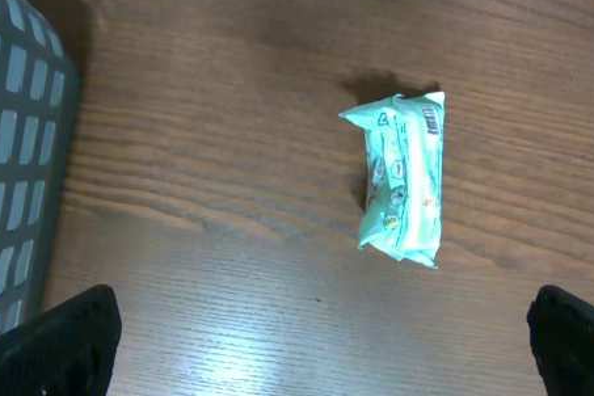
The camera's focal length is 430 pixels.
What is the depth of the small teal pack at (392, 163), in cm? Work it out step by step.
Real span ≈ 10.7 cm
Endpoints: (392, 97), (392, 256)
Span in the image = 256 - 97 = 159 px
Distance from the camera = focal length × real span / span in the image = 430 × 10.7 / 159 = 28.9 cm
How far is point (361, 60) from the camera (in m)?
0.325
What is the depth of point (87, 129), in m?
0.310
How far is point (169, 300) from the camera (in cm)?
30.7
